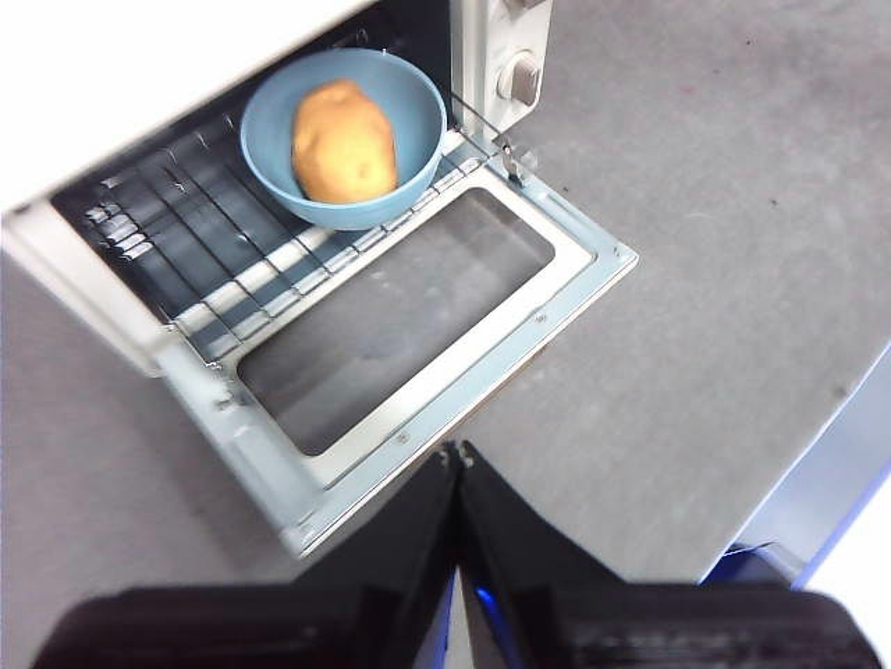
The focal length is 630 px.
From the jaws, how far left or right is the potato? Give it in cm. Roughly 7.2 cm left.
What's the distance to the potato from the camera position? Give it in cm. The camera is 39.4 cm from the potato.
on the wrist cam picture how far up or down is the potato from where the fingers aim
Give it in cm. Nudge it 4.6 cm up.
